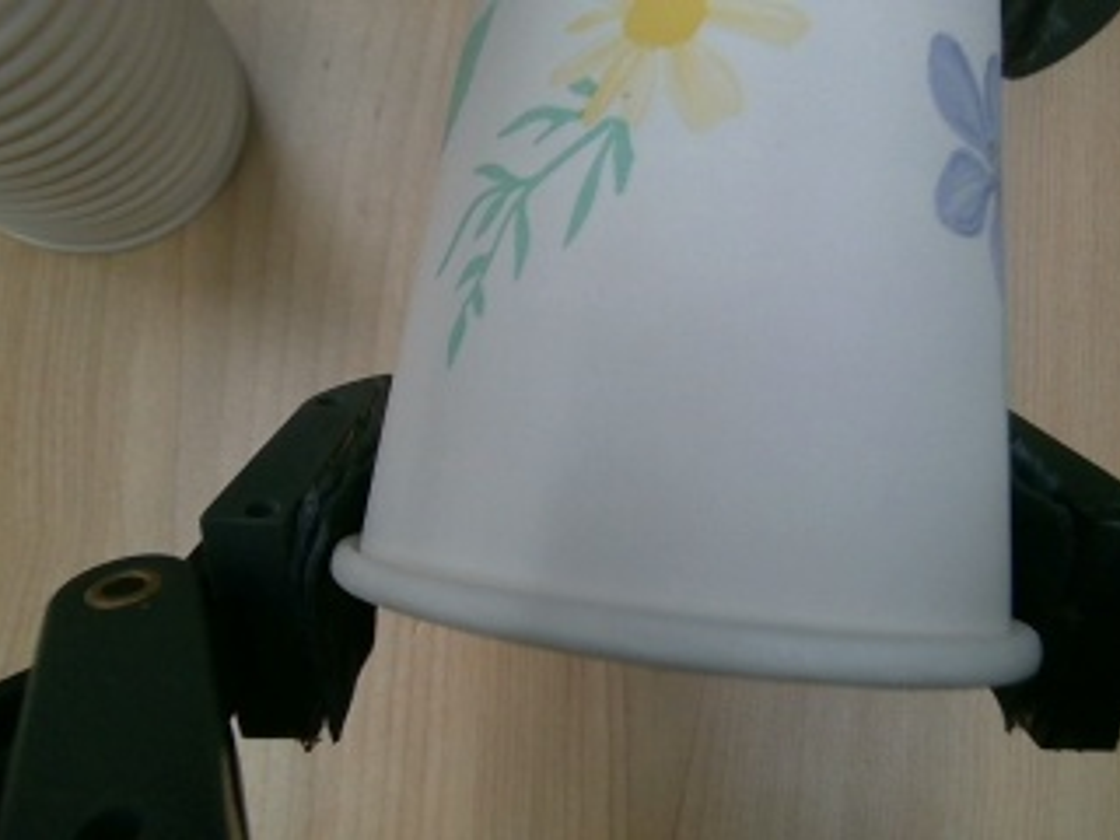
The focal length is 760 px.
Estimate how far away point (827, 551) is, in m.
0.06
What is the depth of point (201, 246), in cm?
18.1
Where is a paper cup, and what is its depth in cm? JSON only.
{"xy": [694, 484], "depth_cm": 6.2}
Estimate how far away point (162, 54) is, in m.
0.14
